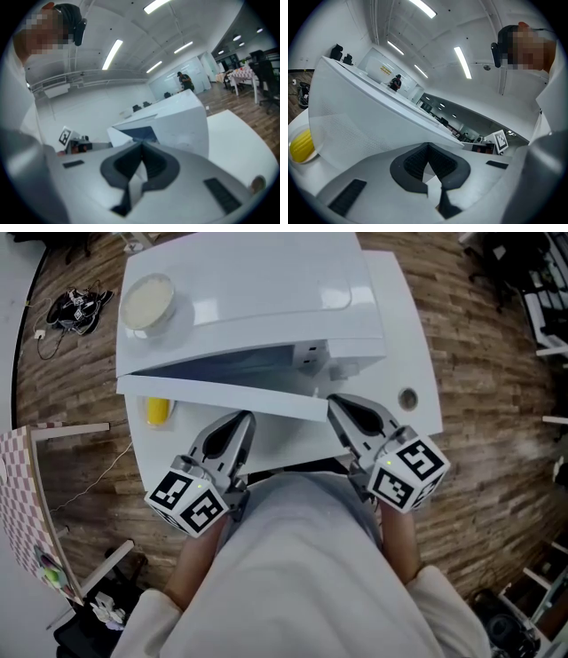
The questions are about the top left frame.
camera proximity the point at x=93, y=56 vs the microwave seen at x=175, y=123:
The microwave seen at x=175, y=123.
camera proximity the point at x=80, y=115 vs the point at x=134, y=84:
The point at x=80, y=115.
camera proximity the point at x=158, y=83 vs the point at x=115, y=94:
The point at x=115, y=94.
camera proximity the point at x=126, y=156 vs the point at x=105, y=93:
The point at x=126, y=156.
